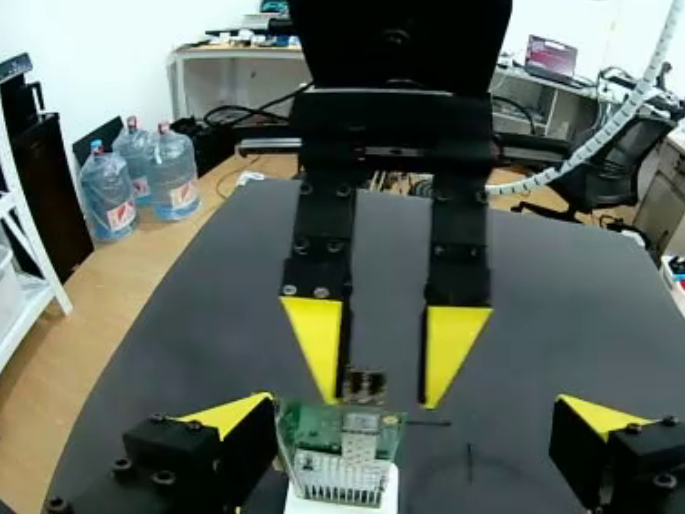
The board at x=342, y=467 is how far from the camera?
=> 17.8 cm.
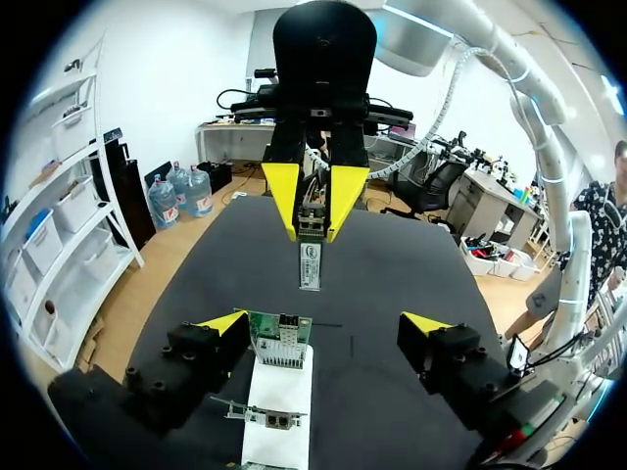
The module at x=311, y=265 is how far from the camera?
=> 13.8 cm.
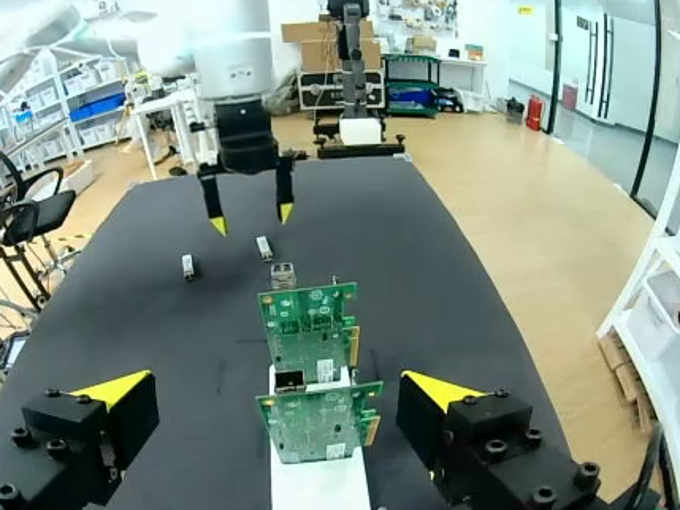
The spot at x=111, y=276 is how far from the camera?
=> 44.2 cm.
